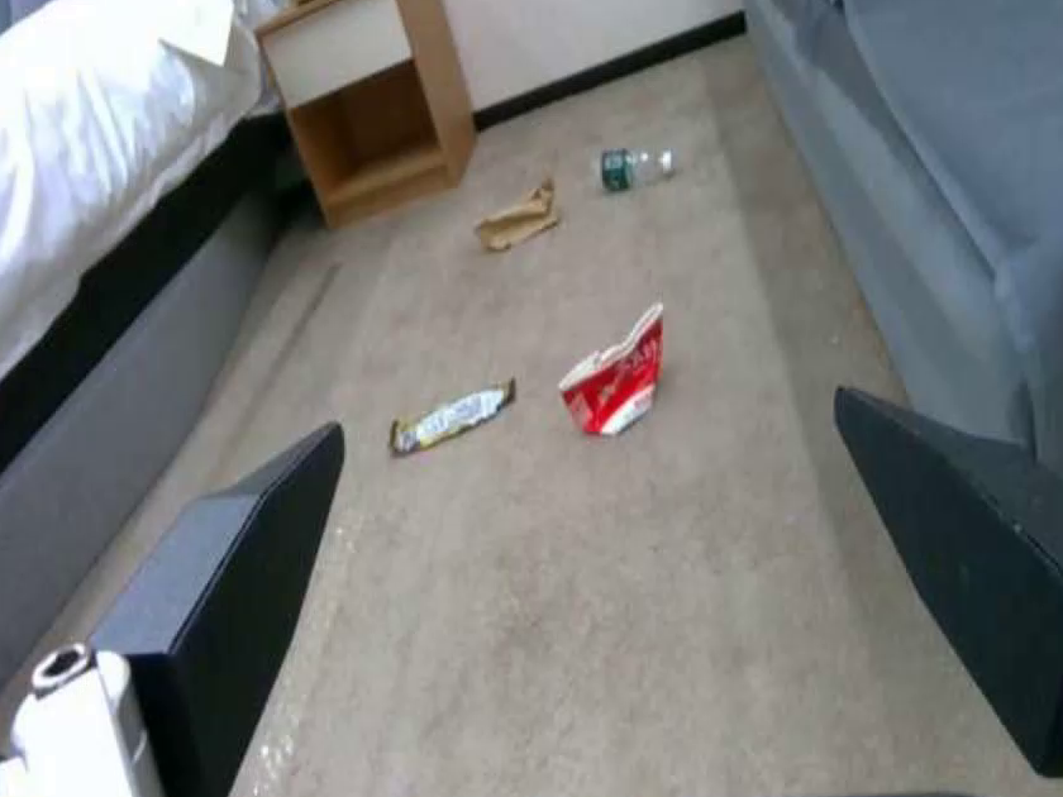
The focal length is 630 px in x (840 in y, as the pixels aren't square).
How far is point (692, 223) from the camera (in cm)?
113.8
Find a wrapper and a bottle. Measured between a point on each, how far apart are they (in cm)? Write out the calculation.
Wrapper: pixel (449, 416), depth ≈ 97.1 cm
Bottle: pixel (635, 167), depth ≈ 131.0 cm
Offset in the image plane ≈ 50.0 cm
Depth offset = 131.0 − 97.1 = 33.9 cm
Total distance = √(offset in the image plane² + depth offset²) = √(50.0² + 33.9²) = 60.4 cm
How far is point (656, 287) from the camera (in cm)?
103.7
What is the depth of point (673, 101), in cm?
156.9
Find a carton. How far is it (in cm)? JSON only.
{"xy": [615, 380], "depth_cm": 82.9}
